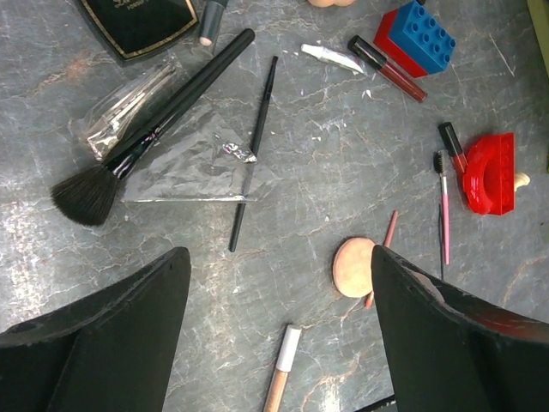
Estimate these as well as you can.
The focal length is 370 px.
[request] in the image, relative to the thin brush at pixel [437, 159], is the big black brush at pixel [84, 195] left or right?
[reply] left
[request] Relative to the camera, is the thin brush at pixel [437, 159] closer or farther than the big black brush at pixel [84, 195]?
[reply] farther
